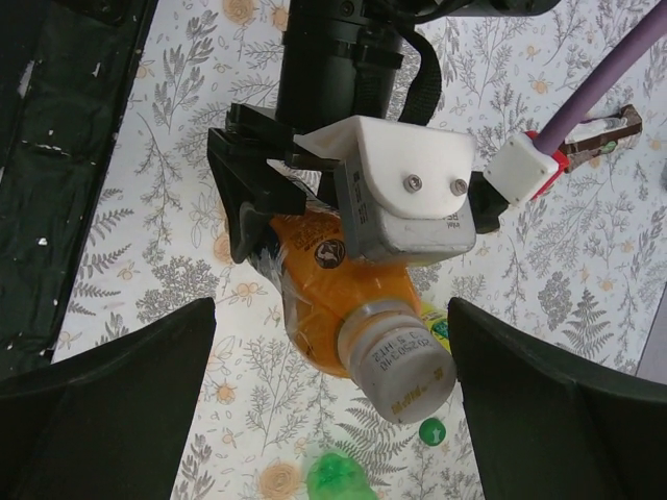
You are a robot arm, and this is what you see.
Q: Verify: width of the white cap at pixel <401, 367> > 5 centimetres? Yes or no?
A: no
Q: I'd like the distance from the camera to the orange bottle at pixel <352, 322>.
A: roughly 14.4 centimetres
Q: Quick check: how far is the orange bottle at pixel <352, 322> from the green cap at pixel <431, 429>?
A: roughly 38.2 centimetres
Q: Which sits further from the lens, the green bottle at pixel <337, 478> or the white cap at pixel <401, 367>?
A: the green bottle
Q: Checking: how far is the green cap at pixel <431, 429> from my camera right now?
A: roughly 46.6 centimetres
